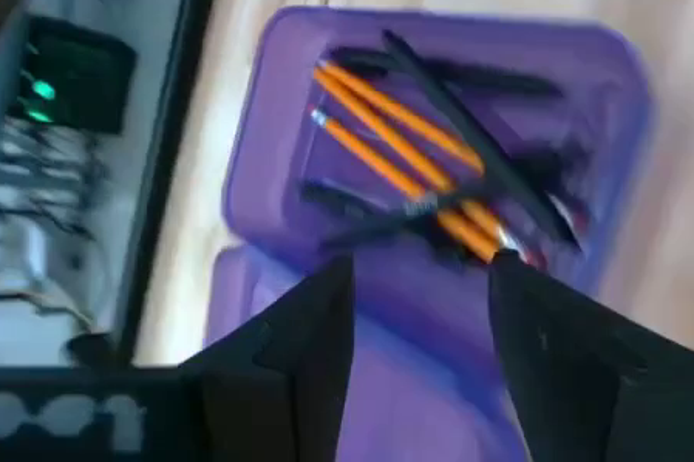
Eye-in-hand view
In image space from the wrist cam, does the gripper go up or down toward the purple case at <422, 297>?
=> down
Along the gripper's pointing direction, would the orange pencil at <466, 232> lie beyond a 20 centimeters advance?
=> No
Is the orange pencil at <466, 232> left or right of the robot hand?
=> right
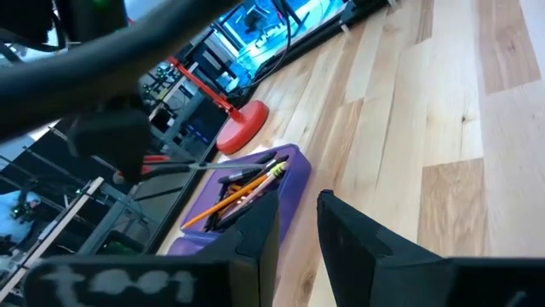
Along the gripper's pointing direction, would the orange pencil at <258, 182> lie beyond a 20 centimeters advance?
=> Yes
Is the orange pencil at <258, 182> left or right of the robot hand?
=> left
